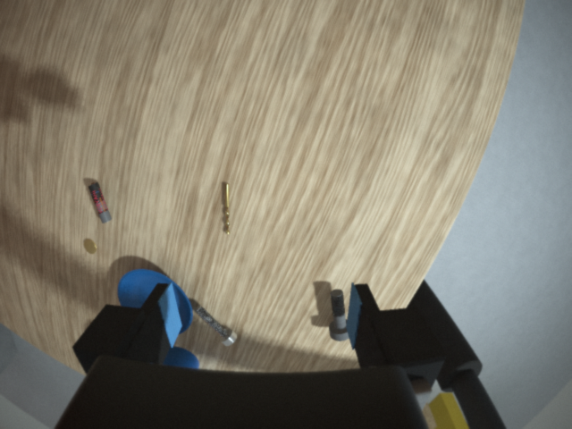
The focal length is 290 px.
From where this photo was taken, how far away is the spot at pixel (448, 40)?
24.7cm
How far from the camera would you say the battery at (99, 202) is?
30.1cm
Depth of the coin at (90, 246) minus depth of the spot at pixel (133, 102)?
5.9cm
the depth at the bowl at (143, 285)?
35.0cm
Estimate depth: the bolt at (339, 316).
33.9cm
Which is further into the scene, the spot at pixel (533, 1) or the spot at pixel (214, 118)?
the spot at pixel (533, 1)
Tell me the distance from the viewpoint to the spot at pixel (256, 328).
37.5cm
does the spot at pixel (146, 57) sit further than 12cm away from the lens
yes
